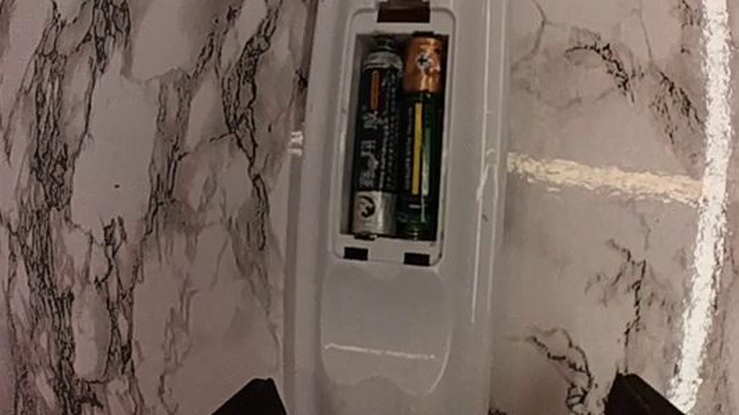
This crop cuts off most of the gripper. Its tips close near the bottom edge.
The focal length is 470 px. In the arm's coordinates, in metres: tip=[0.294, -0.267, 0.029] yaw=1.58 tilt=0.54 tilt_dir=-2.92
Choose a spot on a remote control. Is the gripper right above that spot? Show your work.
Remote control: pixel (403, 362)
Where the gripper would land: (445, 403)
Offset right in the picture ≈ -0.009 m
Offset up in the picture ≈ 0.010 m
Picture right, in the arm's axes = (cos(yaw), sin(yaw)) = (cos(1.58), sin(1.58)) = (-0.009, 1.000)
Picture up, in the arm's axes = (-sin(yaw), cos(yaw)) = (-1.000, -0.009)
Move = offset right × picture right + offset up × picture up = -0.009 × (-0.009, 1.000) + 0.010 × (-1.000, -0.009) = (-0.010, -0.009) m
New position = tip + move = (0.294, -0.267) + (-0.010, -0.009) = (0.284, -0.276) m
Distance to move = √((-0.010)² + (-0.009)²) = 0.013 m
Lined up (within 0.02 m)? 0.013 < 0.02, so yes
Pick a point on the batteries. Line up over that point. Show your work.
Batteries: pixel (396, 154)
Where the gripper would land: (445, 403)
Offset right in the picture ≈ -0.009 m
Offset up in the picture ≈ 0.056 m
Picture right, in the arm's axes = (cos(yaw), sin(yaw)) = (cos(1.58), sin(1.58)) = (-0.009, 1.000)
Picture up, in the arm's axes = (-sin(yaw), cos(yaw)) = (-1.000, -0.009)
Move = offset right × picture right + offset up × picture up = -0.009 × (-0.009, 1.000) + 0.056 × (-1.000, -0.009) = (-0.056, -0.010) m
New position = tip + move = (0.294, -0.267) + (-0.056, -0.010) = (0.238, -0.277) m
Distance to move = √((-0.056)² + (-0.010)²) = 0.057 m
Lined up to begin with (within 0.02 m)? 0.057 ≥ 0.02, so no
